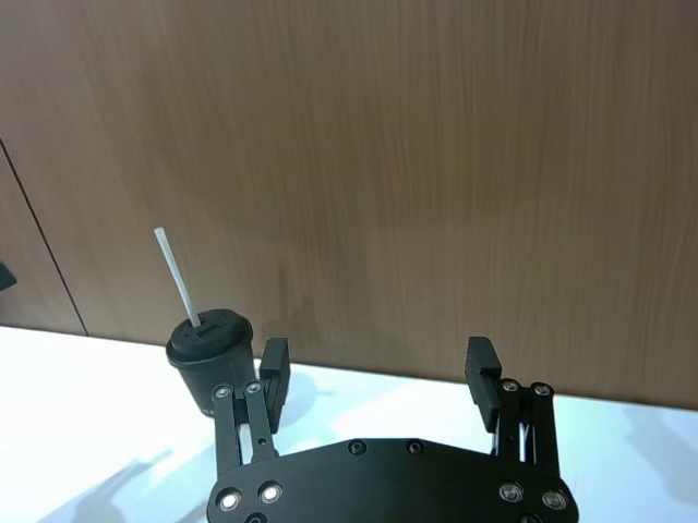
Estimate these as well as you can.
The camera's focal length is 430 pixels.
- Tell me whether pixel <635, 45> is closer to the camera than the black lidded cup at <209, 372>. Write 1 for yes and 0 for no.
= 1
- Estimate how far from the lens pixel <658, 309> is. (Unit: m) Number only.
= 0.362
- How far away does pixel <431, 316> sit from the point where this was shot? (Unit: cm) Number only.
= 44.3
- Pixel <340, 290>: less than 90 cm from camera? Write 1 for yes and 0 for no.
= 1
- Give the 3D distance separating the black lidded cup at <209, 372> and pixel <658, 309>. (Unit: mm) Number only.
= 408
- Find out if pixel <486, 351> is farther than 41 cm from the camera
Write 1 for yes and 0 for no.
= 0
